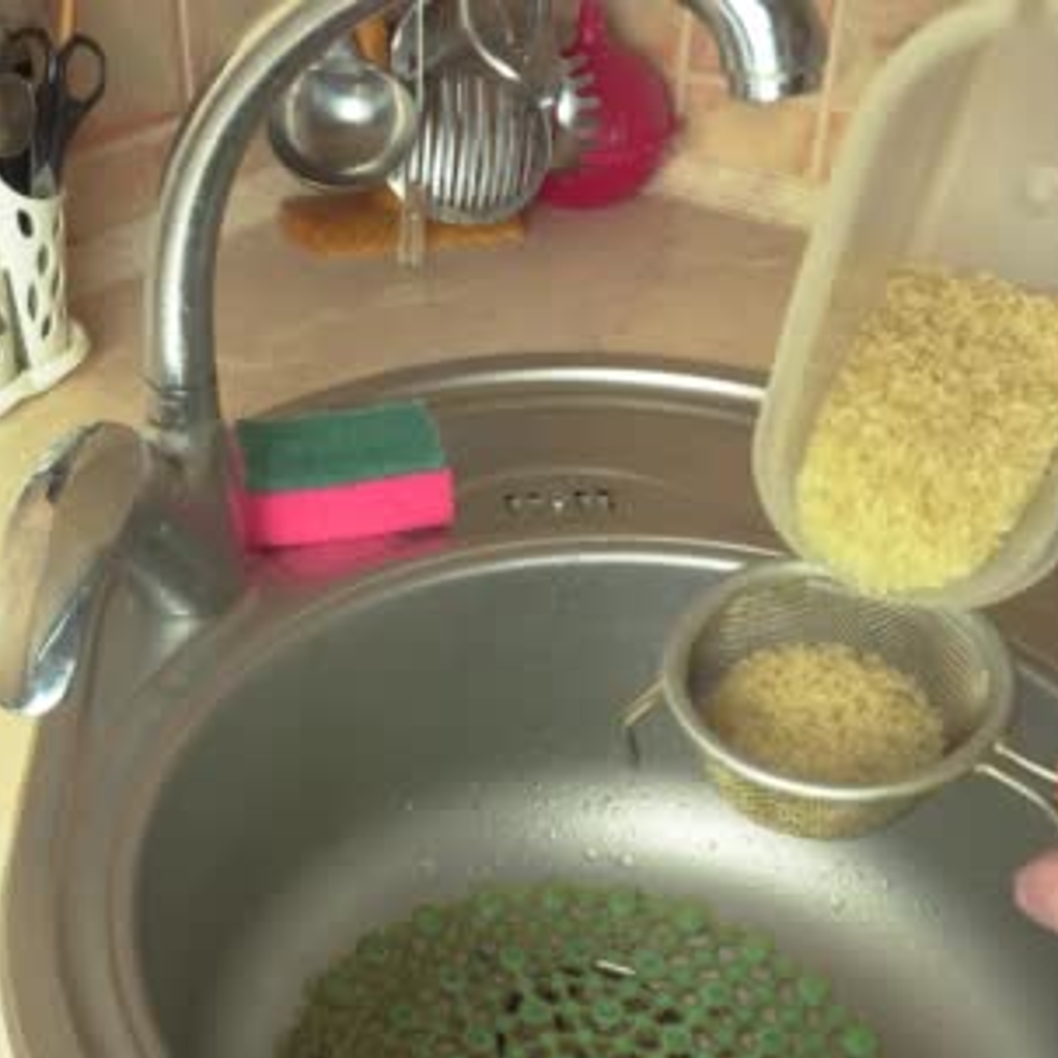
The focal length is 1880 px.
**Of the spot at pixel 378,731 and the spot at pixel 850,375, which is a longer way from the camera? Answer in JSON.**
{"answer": "spot at pixel 378,731"}

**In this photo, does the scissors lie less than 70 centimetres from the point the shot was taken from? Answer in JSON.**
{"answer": false}

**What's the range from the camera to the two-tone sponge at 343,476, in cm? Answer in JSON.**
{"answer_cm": 93.9}

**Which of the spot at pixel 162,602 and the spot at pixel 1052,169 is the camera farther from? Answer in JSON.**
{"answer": "spot at pixel 162,602"}

